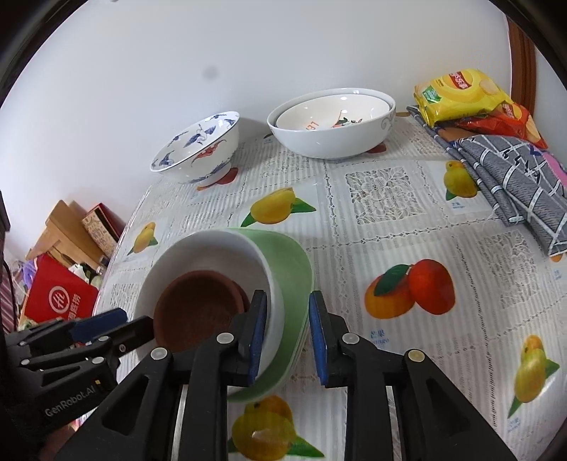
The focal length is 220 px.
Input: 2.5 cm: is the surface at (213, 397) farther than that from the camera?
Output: yes
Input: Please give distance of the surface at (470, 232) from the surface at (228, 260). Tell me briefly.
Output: approx 23.2 cm
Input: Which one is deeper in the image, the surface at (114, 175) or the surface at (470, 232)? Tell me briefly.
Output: That would be the surface at (114, 175).
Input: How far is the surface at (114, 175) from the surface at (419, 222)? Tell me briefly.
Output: Looks like 71.2 cm.
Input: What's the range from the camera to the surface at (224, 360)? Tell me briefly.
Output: Depth: 6.7 cm.
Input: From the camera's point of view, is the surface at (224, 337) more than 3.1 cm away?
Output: yes
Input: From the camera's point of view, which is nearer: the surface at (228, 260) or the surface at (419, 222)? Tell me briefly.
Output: Pretty sure it's the surface at (228, 260).
